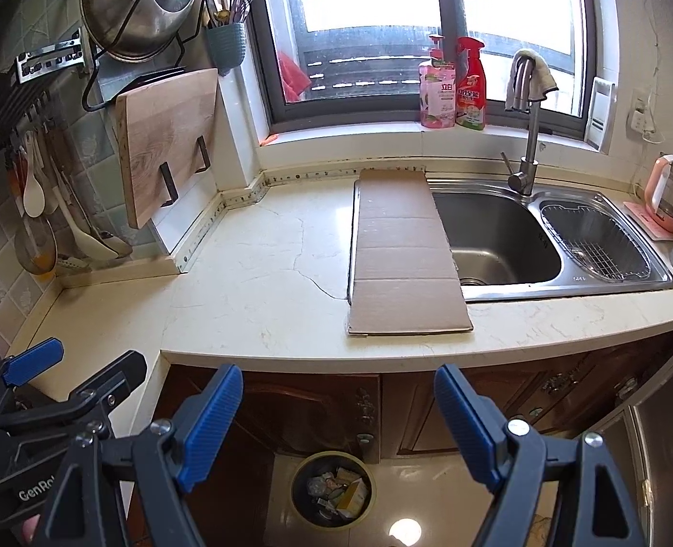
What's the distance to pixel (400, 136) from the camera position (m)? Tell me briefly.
The depth of pixel (400, 136) is 0.697 metres.

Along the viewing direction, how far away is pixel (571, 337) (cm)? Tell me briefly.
In camera coordinates, pixel (571, 337) has a depth of 32.2 centimetres.

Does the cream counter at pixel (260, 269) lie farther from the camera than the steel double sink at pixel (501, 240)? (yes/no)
no

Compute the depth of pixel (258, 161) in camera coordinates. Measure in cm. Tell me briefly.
The depth of pixel (258, 161) is 76.5 centimetres.

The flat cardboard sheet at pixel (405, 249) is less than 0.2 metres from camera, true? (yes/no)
no

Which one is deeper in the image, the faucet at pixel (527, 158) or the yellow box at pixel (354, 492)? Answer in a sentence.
Of the yellow box at pixel (354, 492) and the faucet at pixel (527, 158), the one with the larger depth is the yellow box.

